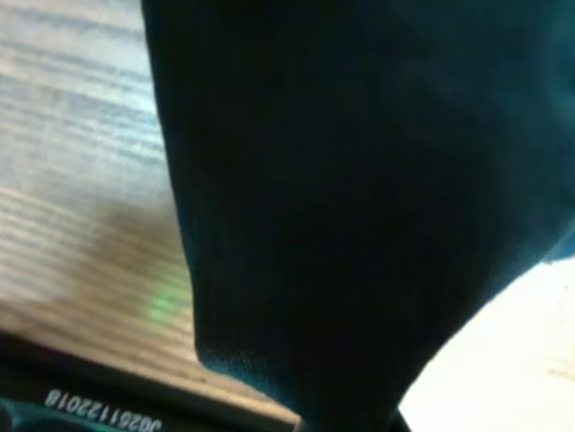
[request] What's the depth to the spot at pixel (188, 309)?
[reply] 214mm
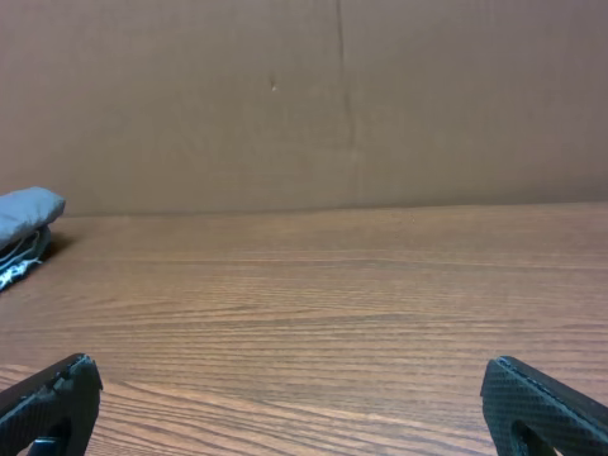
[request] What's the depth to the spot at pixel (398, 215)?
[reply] 601mm
